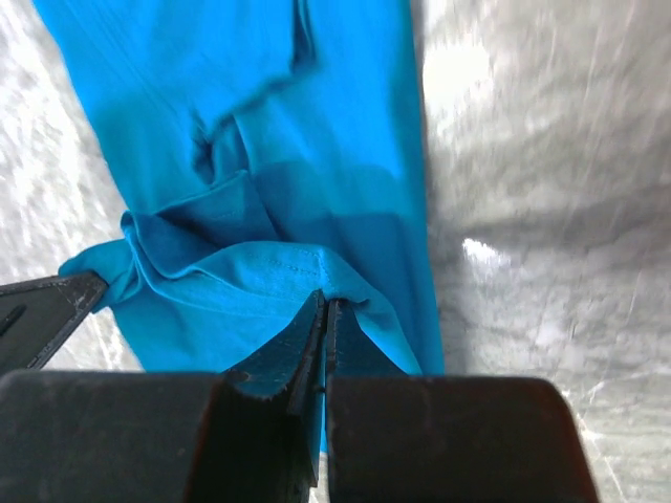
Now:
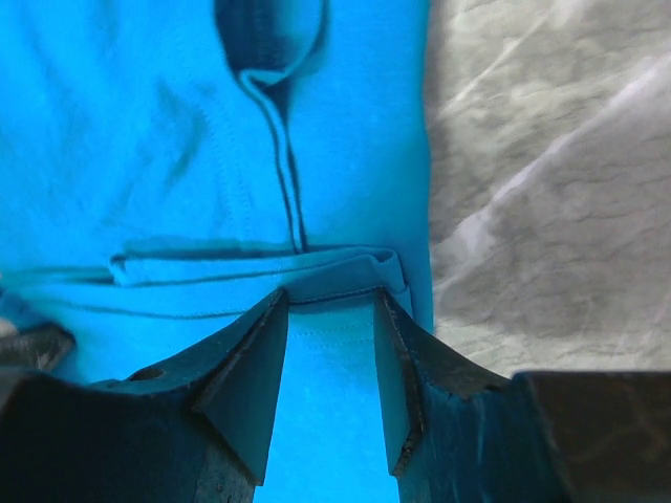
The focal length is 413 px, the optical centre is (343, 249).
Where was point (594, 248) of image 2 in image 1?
out of view
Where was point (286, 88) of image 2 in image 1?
out of view
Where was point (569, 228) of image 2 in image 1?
out of view
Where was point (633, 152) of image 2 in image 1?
out of view
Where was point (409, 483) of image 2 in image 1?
on the gripper
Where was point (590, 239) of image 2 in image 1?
out of view
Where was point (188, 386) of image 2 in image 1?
on the gripper
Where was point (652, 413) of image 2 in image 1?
on the gripper
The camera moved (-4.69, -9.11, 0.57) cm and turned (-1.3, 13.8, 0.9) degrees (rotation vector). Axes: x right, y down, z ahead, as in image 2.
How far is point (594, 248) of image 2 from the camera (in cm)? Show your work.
In image 1: out of view, so can't triangulate
Depth ≈ 12.4 cm
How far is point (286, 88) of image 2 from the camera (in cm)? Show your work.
In image 1: out of view, so can't triangulate
Depth ≈ 13.0 cm
